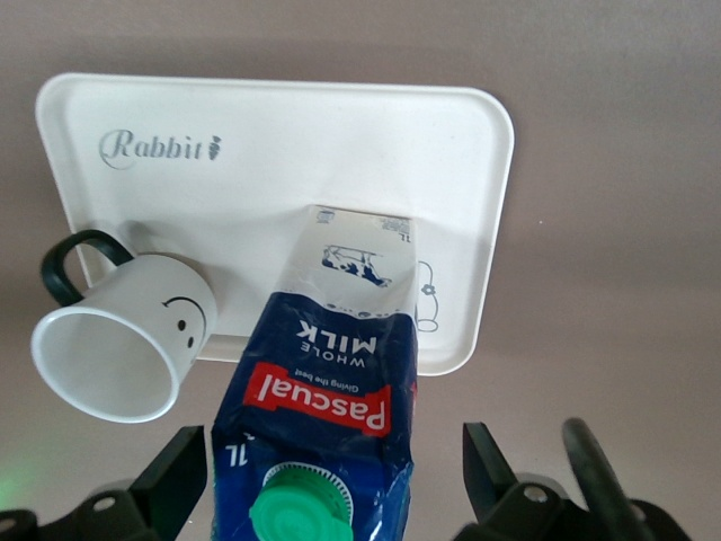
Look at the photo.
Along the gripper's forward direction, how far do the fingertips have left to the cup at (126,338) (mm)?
about 161 mm
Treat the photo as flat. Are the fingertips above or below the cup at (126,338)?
below
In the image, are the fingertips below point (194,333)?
yes
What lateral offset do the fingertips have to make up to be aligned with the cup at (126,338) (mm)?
164 mm to the left
